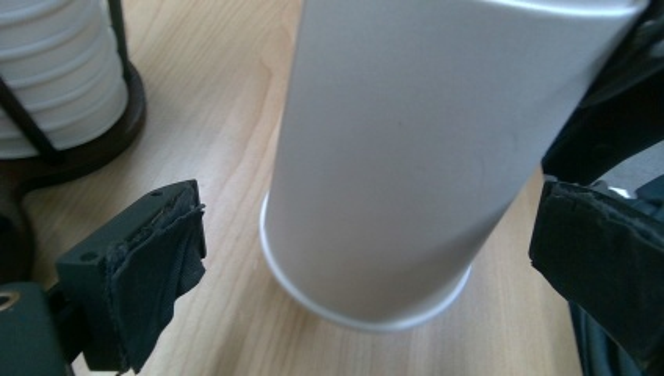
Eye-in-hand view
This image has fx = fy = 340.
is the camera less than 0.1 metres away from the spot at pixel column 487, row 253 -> no
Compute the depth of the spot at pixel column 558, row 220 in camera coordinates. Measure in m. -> 0.071 metres
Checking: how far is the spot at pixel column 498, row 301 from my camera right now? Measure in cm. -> 21.3 centimetres
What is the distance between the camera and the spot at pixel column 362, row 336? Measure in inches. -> 7.0 inches
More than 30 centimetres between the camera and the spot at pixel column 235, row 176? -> no
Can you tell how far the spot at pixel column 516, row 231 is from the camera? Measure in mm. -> 248 millimetres
